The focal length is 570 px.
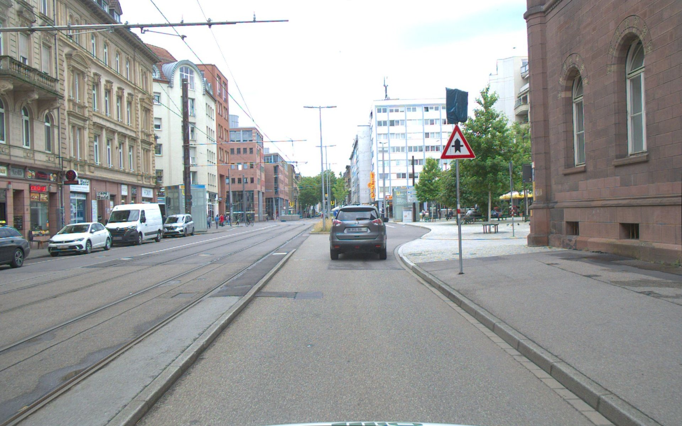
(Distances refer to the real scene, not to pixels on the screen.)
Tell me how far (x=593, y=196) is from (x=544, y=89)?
440 centimetres

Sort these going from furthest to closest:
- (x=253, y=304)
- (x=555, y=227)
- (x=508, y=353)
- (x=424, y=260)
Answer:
(x=555, y=227) > (x=424, y=260) > (x=253, y=304) > (x=508, y=353)

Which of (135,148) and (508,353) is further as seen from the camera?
(135,148)

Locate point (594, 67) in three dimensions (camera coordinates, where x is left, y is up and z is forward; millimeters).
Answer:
(-6544, 3571, 15122)

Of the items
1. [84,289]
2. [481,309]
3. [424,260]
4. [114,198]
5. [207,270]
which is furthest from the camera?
[114,198]

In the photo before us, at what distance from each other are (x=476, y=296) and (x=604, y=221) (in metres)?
6.70

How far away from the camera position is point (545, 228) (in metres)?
18.2

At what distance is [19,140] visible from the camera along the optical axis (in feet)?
99.5

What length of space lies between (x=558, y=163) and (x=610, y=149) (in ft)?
10.9

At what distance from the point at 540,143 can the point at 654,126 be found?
5.96 m

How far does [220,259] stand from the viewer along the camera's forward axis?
63.0 ft

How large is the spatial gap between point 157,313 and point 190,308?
49 cm

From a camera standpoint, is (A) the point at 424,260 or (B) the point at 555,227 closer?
(A) the point at 424,260

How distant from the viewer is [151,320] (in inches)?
322

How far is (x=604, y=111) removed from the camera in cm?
1462

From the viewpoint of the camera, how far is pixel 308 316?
844 cm

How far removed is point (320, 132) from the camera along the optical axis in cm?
4102

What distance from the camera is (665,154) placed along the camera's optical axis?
39.4 ft

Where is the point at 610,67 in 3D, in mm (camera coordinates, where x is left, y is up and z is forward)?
(-6559, 3368, 14242)

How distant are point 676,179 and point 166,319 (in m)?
10.2

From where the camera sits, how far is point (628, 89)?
46.1ft

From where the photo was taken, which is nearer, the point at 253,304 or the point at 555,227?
the point at 253,304

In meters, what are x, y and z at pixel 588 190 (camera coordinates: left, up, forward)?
(-6.62, 0.51, 15.71)
